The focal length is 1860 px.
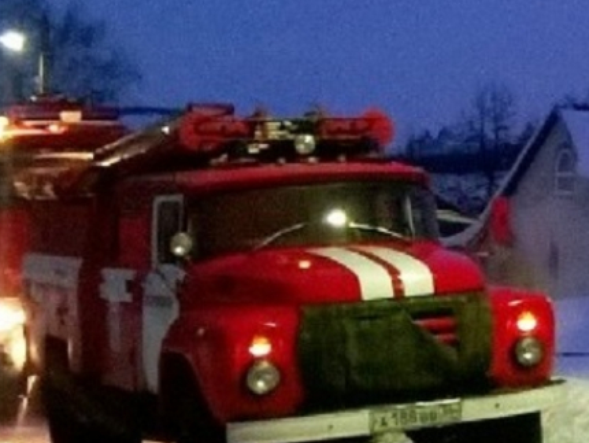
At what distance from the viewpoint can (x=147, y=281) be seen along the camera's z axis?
12.7m

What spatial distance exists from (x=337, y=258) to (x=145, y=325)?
1.80 metres

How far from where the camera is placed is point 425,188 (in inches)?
508

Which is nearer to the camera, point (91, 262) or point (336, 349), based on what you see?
point (336, 349)

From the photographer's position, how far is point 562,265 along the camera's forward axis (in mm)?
50872

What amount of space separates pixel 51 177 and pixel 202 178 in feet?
15.0

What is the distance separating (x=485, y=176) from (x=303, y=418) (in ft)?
212

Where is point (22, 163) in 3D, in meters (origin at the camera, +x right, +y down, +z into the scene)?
(-2.86, -0.60, 19.60)

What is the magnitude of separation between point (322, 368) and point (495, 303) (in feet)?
4.27

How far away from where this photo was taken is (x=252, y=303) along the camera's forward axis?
11.1 m

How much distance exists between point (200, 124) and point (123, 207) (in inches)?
45.2

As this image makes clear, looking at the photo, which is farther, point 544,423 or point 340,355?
point 544,423

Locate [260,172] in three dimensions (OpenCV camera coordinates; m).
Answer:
(-0.22, -0.33, 12.32)

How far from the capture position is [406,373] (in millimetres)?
11192

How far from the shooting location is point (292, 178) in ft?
40.4

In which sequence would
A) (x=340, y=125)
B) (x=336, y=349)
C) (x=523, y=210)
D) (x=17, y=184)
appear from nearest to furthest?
(x=336, y=349) < (x=340, y=125) < (x=17, y=184) < (x=523, y=210)

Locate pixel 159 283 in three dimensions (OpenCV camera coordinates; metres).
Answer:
(-0.90, 0.41, 12.38)

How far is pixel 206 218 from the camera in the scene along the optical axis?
12213mm

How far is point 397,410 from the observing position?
1106 centimetres

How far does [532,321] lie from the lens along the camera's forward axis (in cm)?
1169

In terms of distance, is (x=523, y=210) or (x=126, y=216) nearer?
(x=126, y=216)

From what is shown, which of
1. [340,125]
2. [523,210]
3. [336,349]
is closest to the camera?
[336,349]

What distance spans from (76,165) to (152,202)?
3.74 meters
